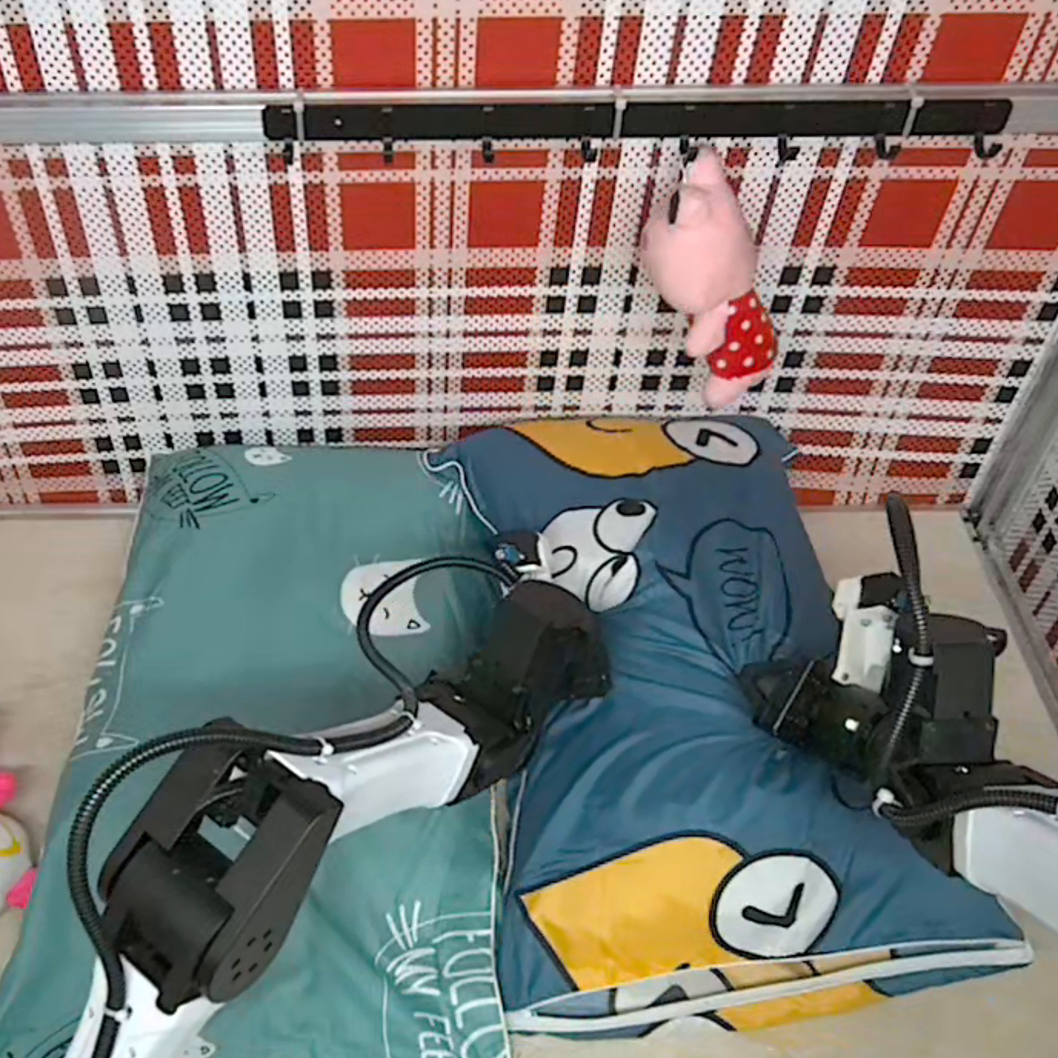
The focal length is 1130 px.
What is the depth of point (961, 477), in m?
1.25
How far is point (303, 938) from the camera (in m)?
0.90
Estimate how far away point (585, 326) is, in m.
1.12
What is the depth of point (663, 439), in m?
1.09
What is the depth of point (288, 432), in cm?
123.0
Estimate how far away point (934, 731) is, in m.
0.72
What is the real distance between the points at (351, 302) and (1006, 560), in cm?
77.9
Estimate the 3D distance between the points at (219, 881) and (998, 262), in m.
0.92
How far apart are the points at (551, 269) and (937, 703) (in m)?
0.56
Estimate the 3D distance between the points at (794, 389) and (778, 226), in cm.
20.4
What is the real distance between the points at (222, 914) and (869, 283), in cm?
86.9
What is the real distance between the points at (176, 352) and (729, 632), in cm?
60.8
